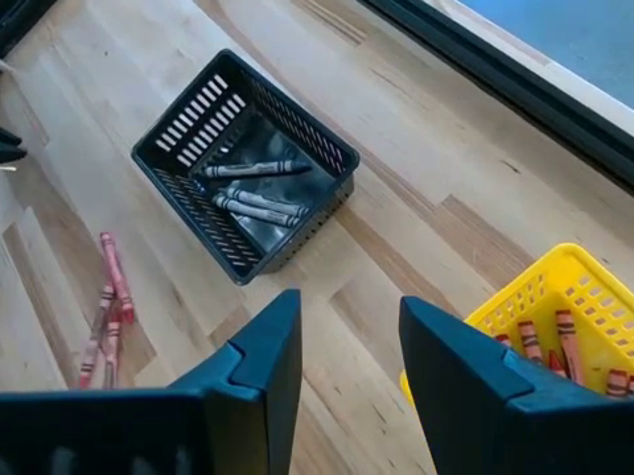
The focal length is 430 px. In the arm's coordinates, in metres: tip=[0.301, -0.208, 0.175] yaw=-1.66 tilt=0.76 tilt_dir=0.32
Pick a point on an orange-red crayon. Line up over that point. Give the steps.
Orange-red crayon: at (567, 330)
Where the gripper would land: (440, 352)
Error right in the picture ≈ 0.072 m
Error up in the picture ≈ 0.009 m
Picture right, in the arm's axes = (cos(yaw), sin(yaw)) = (cos(-1.66), sin(-1.66)) = (-0.089, -0.996)
Picture up, in the arm's axes = (-sin(yaw), cos(yaw)) = (0.996, -0.089)
Move = error right × picture right + error up × picture up = 0.072 × (-0.089, -0.996) + 0.009 × (0.996, -0.089) = (0.003, -0.073) m
Goal = tip + move = (0.301, -0.208) + (0.003, -0.073) = (0.304, -0.281) m
Length of the move = √(0.003² + (-0.073)²) = 0.073 m
Lined up already (within 0.02 m)? 0.073 ≥ 0.02, so no
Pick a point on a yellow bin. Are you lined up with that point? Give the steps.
Yellow bin: at (632, 343)
Where the gripper would land: (440, 352)
Error right in the picture ≈ 0.098 m
Error up in the picture ≈ 0.001 m
Picture right, in the arm's axes = (cos(yaw), sin(yaw)) = (cos(-1.66), sin(-1.66)) = (-0.089, -0.996)
Picture up, in the arm's axes = (-sin(yaw), cos(yaw)) = (0.996, -0.089)
Move = error right × picture right + error up × picture up = 0.098 × (-0.089, -0.996) + 0.001 × (0.996, -0.089) = (-0.008, -0.098) m
Goal = tip + move = (0.301, -0.208) + (-0.008, -0.098) = (0.293, -0.306) m
Length of the move = √((-0.008)² + (-0.098)²) = 0.098 m
Lined up (within 0.02 m)? 0.098 ≥ 0.02, so no
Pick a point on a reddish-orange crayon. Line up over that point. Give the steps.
Reddish-orange crayon: at (617, 378)
Where the gripper would land: (440, 352)
Error right in the picture ≈ 0.093 m
Error up in the picture ≈ -0.016 m
Picture right, in the arm's axes = (cos(yaw), sin(yaw)) = (cos(-1.66), sin(-1.66)) = (-0.089, -0.996)
Picture up, in the arm's axes = (-sin(yaw), cos(yaw)) = (0.996, -0.089)
Move = error right × picture right + error up × picture up = 0.093 × (-0.089, -0.996) + (-0.016) × (0.996, -0.089) = (-0.024, -0.091) m
Goal = tip + move = (0.301, -0.208) + (-0.024, -0.091) = (0.277, -0.299) m
Length of the move = √((-0.024)² + (-0.091)²) = 0.094 m
Lined up already (within 0.02 m)? 0.094 ≥ 0.02, so no
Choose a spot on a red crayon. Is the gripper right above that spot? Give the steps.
Red crayon: at (108, 246)
Where the gripper would land: (440, 352)
Error right in the picture ≈ -0.282 m
Error up in the picture ≈ 0.096 m
Picture right, in the arm's axes = (cos(yaw), sin(yaw)) = (cos(-1.66), sin(-1.66)) = (-0.089, -0.996)
Picture up, in the arm's axes = (-sin(yaw), cos(yaw)) = (0.996, -0.089)
Move = error right × picture right + error up × picture up = -0.282 × (-0.089, -0.996) + 0.096 × (0.996, -0.089) = (0.121, 0.272) m
Goal = tip + move = (0.301, -0.208) + (0.121, 0.272) = (0.422, 0.064) m
Length of the move = √(0.121² + 0.272²) = 0.298 m
Lined up (within 0.02 m)? 0.298 ≥ 0.02, so no
